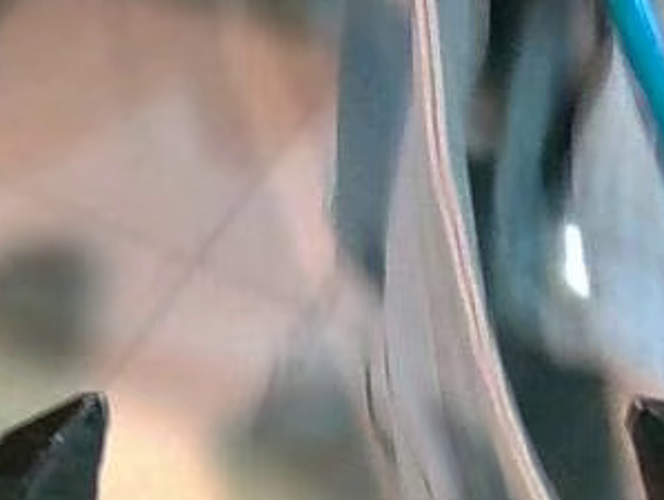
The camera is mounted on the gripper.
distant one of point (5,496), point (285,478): Point (285,478).
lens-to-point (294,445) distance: 89.7cm.
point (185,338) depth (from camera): 97.7cm.
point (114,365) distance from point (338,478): 27.7cm.
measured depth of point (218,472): 88.2cm.
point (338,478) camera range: 87.6cm.
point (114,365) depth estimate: 95.9cm.
